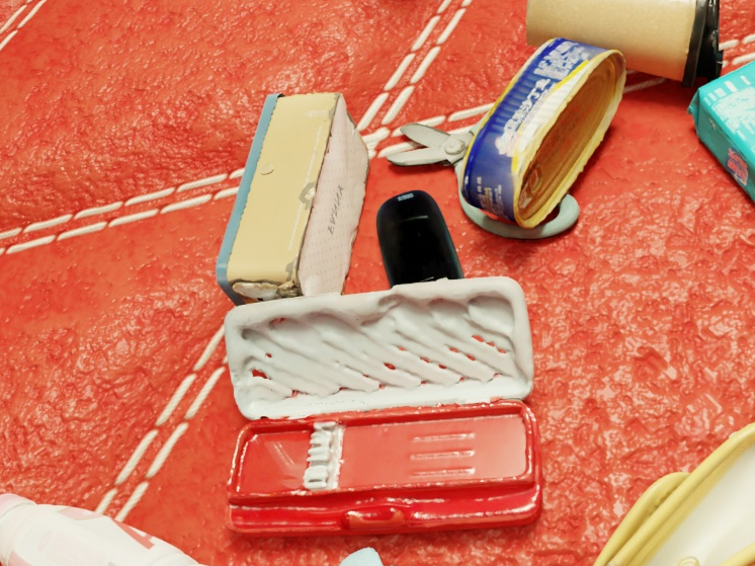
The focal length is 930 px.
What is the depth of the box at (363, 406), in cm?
58.3
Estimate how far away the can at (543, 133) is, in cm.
64.1
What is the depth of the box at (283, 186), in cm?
67.3
